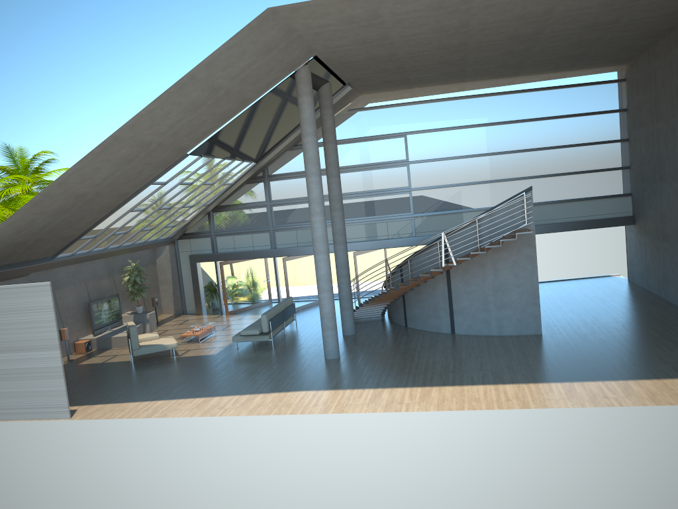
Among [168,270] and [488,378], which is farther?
[168,270]

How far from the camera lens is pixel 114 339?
17735mm

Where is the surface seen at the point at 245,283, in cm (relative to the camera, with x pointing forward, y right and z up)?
(2198, -351, -108)

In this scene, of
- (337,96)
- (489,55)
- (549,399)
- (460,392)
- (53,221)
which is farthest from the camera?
(337,96)

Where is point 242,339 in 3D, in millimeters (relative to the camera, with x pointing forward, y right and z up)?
(15996, -2643, -2300)

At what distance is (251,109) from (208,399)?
6.75m

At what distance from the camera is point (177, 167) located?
14.6 metres

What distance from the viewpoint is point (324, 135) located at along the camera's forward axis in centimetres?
1592

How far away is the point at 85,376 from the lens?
48.7 ft

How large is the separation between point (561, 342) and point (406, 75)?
8.54 m

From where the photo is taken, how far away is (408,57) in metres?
14.7

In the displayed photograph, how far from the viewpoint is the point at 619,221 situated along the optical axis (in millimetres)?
19222

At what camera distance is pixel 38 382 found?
11719 mm

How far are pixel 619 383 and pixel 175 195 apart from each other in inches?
483

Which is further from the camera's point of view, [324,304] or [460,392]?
[324,304]

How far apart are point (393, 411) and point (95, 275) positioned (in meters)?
12.5

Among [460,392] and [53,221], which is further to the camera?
[53,221]

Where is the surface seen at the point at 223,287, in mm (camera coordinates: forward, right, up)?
(21201, -4172, -1207)

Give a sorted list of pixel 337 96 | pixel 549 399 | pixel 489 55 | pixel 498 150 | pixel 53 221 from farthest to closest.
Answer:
pixel 498 150, pixel 337 96, pixel 489 55, pixel 53 221, pixel 549 399

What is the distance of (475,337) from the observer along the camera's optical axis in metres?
14.8

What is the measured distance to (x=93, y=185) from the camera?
12.5m

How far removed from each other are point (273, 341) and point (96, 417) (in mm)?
5775

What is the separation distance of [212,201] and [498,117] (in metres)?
10.00
